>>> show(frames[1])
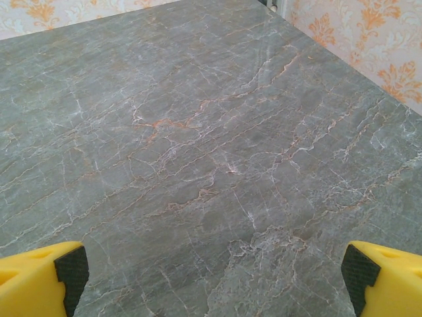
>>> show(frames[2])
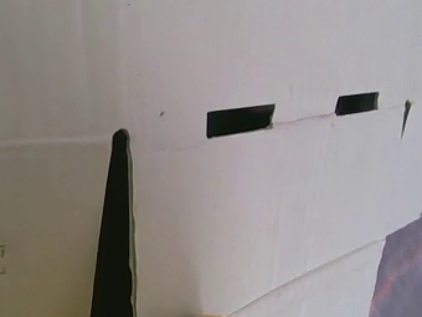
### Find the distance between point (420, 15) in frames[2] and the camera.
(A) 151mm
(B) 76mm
A

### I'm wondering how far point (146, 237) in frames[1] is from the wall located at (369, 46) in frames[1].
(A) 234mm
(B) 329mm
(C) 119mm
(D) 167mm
B

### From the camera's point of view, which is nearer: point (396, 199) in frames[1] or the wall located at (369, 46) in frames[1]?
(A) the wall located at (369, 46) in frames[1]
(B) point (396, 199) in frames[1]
B

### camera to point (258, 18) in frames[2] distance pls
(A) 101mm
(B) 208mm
A

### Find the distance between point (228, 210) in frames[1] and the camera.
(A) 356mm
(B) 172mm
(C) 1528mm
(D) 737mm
B

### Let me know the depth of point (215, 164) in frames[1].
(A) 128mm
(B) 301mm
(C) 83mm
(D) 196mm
D

